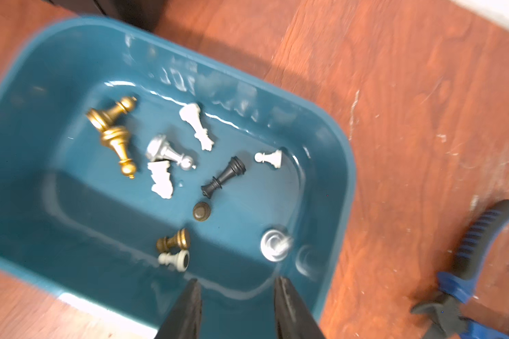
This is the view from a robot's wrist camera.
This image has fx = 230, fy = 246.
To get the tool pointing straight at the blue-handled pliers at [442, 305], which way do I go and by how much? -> right: 17.1 cm and down: 10.3 cm
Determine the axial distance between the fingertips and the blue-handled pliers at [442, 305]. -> 6.4 cm
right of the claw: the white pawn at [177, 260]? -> no
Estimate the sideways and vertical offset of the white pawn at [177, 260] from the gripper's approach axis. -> left: 5.5 cm and down: 6.8 cm
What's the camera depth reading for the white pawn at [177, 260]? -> 19.5 cm
